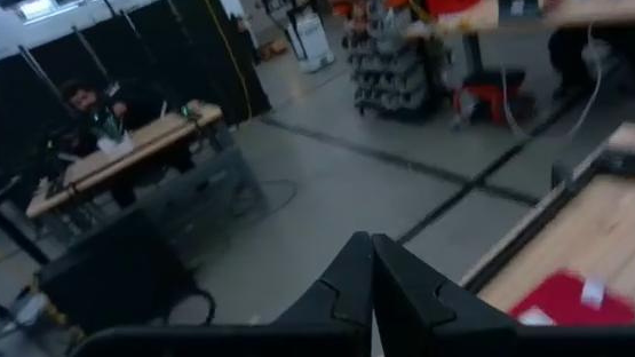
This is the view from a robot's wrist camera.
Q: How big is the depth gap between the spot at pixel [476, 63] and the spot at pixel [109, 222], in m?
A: 0.64m
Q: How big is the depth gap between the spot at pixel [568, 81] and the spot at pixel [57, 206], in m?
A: 0.42m
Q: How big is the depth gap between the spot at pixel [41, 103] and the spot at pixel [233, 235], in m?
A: 0.88m
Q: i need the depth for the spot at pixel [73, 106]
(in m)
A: 2.74m
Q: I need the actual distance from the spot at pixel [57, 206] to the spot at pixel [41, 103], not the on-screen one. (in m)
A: 1.93m
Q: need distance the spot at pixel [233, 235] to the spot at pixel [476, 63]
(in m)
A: 2.35m
